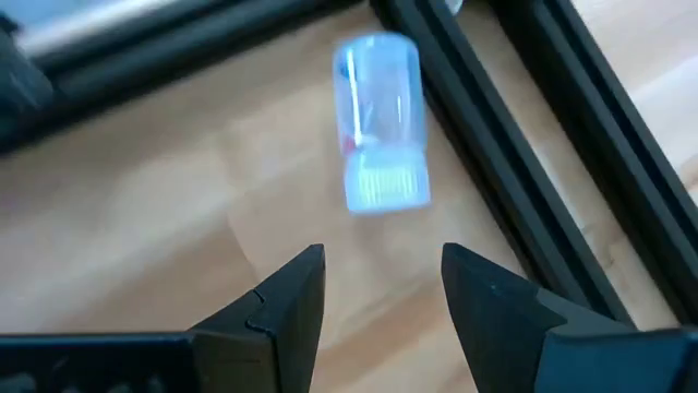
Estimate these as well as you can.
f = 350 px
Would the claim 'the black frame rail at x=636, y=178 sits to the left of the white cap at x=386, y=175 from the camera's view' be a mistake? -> yes
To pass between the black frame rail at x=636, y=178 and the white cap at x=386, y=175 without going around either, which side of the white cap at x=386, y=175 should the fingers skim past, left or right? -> right
